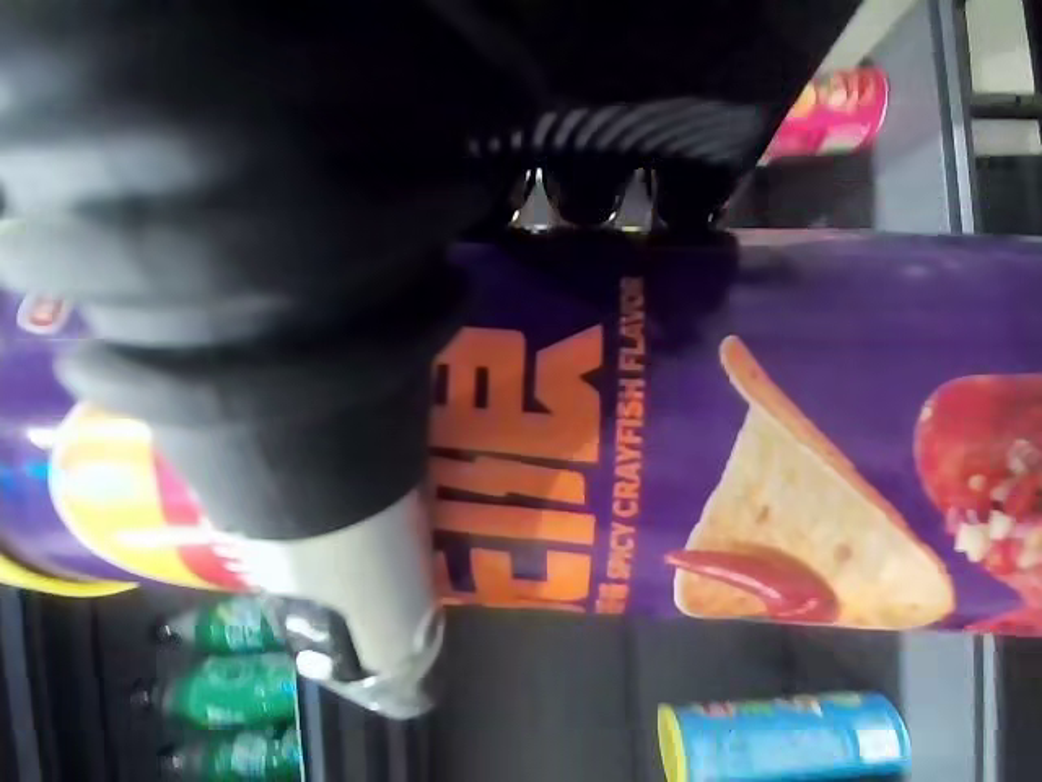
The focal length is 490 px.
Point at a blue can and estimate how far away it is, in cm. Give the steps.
Location: (837, 733)
Edge pixels: (659, 748), (906, 730)
Apparent span = sqrt((906 - 659)**2 + (748 - 730)**2) = 248 px
Real span ~ 21.2 cm
Distance from the camera = focal length * real span / apparent span = 490 * 21.2 / 248 = 41.9 cm
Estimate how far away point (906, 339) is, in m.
0.076
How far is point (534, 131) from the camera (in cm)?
6.5
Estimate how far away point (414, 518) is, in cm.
6.9
